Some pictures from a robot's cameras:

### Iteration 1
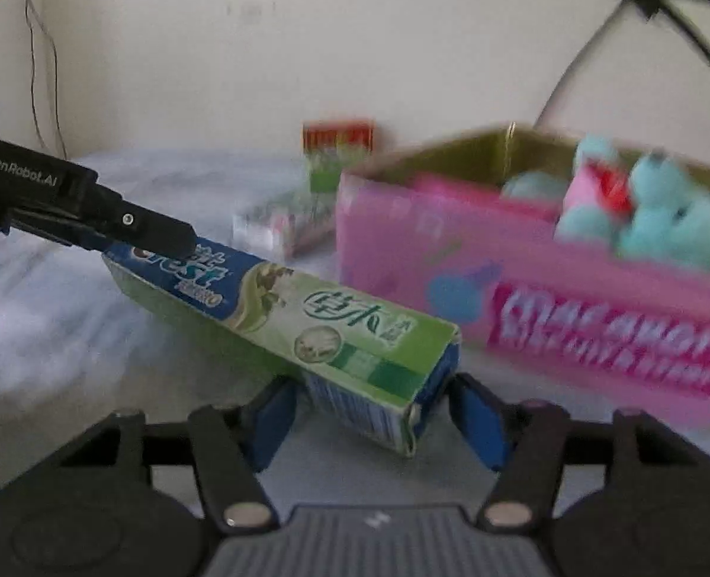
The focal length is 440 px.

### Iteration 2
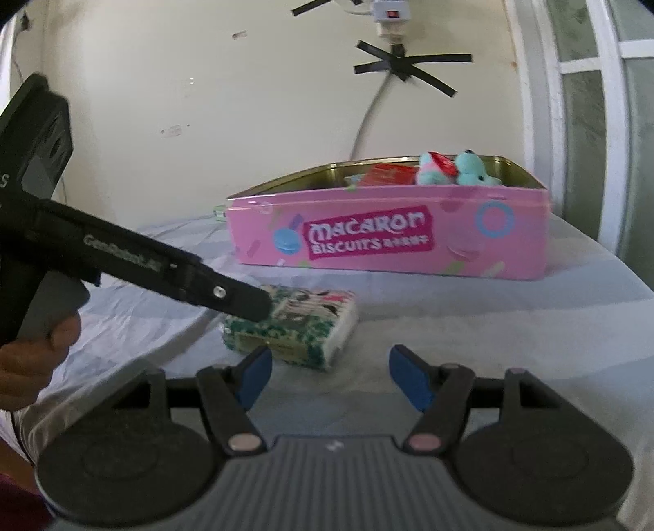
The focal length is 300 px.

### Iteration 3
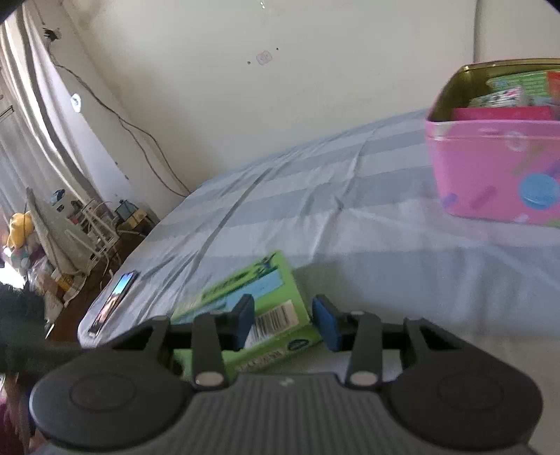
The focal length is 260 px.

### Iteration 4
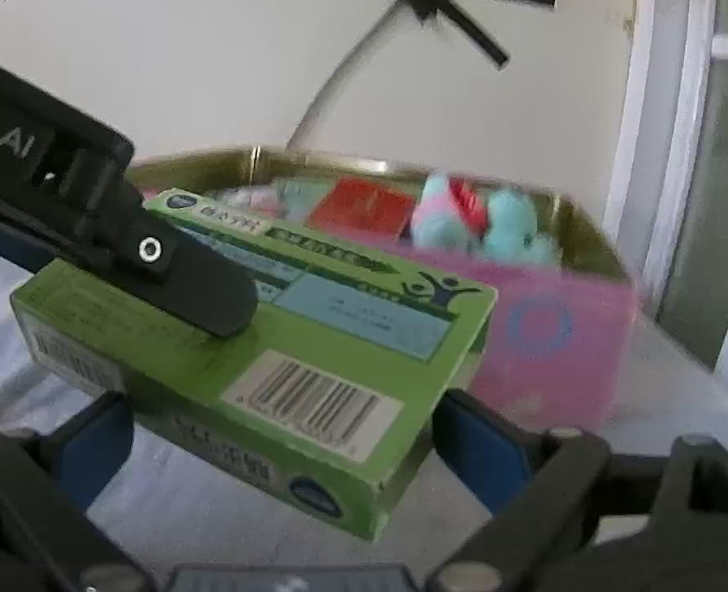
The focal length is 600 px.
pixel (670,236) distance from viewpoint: 24.0 inches
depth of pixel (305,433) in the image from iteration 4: 4.6 inches
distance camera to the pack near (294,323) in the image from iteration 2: 6.8 inches
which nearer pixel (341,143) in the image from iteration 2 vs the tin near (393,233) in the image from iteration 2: The tin near (393,233) in the image from iteration 2
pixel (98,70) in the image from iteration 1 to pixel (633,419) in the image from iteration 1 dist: 34.1 inches
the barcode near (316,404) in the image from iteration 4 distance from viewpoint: 4.8 inches
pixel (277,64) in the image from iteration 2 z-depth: 19.6 inches
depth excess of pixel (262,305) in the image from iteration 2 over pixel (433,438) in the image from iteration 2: 3.7 inches
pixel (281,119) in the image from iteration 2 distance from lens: 21.9 inches
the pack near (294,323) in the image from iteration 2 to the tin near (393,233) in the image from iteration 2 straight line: 4.4 inches
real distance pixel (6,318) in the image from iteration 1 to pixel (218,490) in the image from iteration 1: 10.4 inches
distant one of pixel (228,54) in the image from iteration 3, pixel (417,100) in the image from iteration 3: Pixel (228,54) in the image from iteration 3
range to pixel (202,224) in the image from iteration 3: 20.0 inches
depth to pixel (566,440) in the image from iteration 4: 3.8 inches
